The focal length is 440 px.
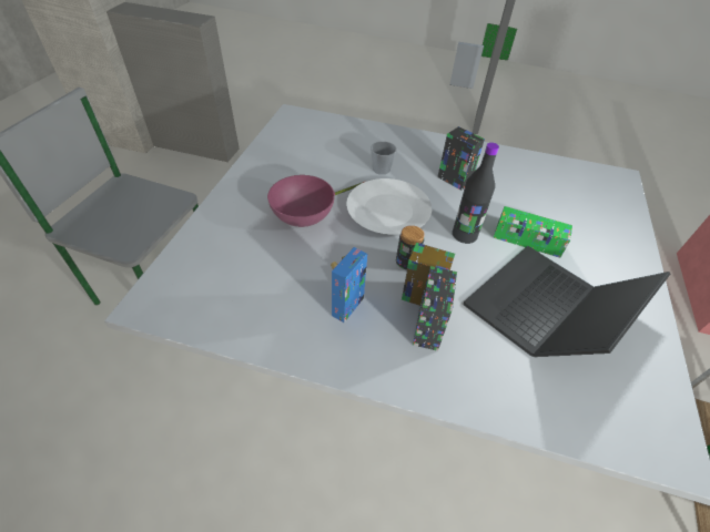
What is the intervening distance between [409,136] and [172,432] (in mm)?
1420

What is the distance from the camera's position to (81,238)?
1.651 metres

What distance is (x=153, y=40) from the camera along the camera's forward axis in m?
2.296

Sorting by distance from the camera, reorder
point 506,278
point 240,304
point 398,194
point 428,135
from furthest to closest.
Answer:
point 428,135 > point 398,194 > point 506,278 > point 240,304

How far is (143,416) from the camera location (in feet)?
5.493

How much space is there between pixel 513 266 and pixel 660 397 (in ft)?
1.447

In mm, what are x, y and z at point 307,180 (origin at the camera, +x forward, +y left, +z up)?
(1325, 143, 261)

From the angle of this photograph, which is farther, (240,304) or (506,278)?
(506,278)

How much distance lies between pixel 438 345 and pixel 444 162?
666 millimetres

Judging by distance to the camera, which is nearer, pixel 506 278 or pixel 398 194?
pixel 506 278

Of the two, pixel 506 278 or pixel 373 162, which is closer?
pixel 506 278

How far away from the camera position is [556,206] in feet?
4.553

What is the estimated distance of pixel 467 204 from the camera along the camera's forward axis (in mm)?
1167

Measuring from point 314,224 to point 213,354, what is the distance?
0.462 meters

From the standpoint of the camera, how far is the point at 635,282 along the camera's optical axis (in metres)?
1.040

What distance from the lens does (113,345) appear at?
1873 mm

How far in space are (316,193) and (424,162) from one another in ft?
1.403

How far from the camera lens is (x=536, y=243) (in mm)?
1233

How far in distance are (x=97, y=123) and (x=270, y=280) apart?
115.2 centimetres

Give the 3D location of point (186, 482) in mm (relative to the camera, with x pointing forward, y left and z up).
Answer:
(1525, 587, -758)

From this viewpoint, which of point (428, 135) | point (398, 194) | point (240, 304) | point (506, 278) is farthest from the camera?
point (428, 135)

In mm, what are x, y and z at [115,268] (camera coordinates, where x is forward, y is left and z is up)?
(2156, 1181, -14)

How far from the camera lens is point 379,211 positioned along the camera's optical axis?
4.380 ft
